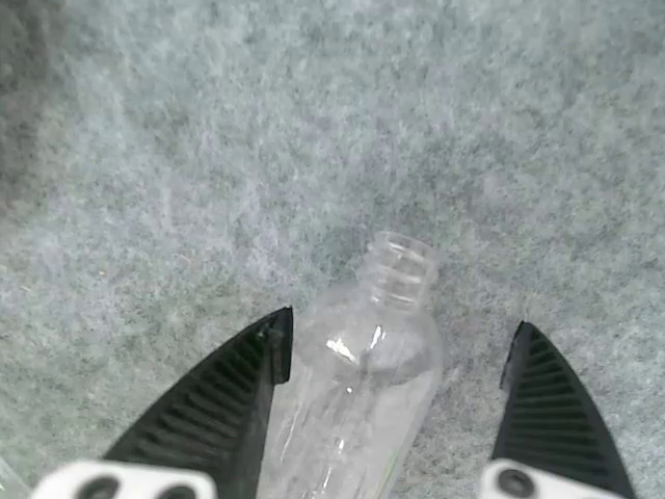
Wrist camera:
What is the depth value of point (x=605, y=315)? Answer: That's 15.6 cm.
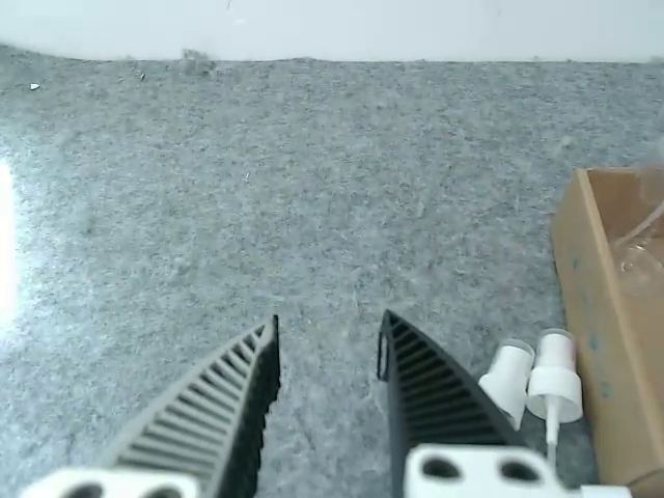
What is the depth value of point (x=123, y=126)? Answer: That's 41.2 cm.
